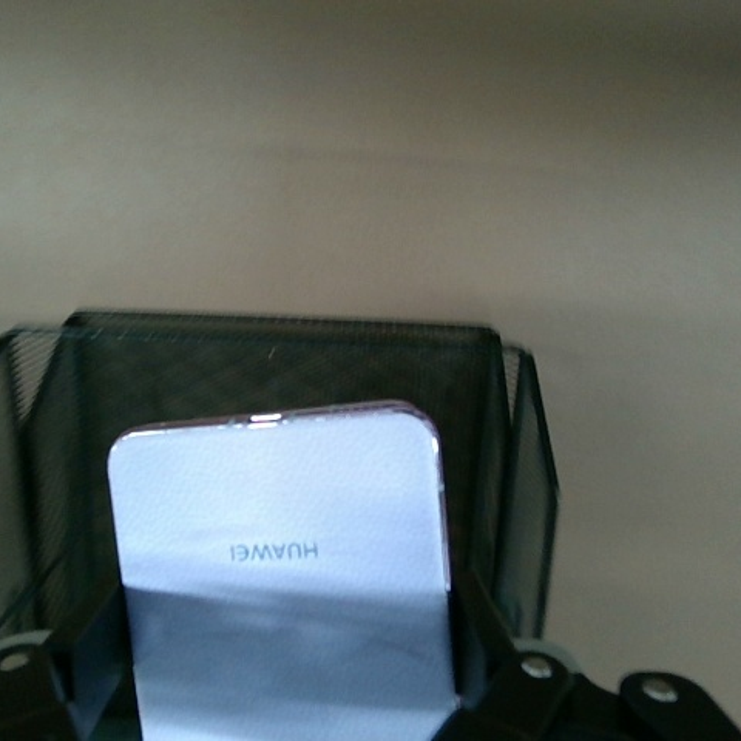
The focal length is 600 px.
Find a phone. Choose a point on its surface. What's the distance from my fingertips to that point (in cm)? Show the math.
Where the fingertips would meet: at (297, 590), depth ~ 16.4 cm
Phone: at (283, 533), depth ~ 12.8 cm
Ahead = object depth - fingertip depth = 12.8 - 16.4 = -3.6 cm
Right of the fingertips ~ -0.1 cm
Down from the fingertips ~ -2.5 cm
Straight-line distance = sqrt(ahead**2 + right**2 + down**2) = sqrt((-3.6)**2 + (-0.1)**2 + (-2.5)**2) = 4.4 cm
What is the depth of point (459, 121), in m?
0.32
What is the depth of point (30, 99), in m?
0.31
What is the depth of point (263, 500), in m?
0.13
